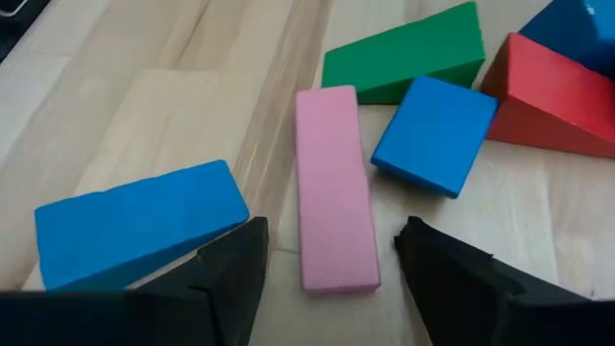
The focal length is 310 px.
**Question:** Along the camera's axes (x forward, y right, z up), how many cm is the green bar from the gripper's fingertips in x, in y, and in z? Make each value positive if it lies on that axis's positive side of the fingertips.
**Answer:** (0.9, 3.7, 6.7)

